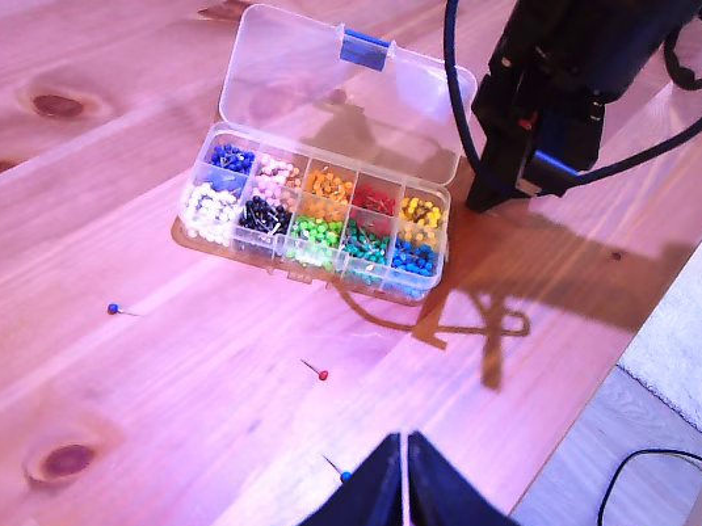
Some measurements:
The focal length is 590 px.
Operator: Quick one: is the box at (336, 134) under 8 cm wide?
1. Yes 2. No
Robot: 2
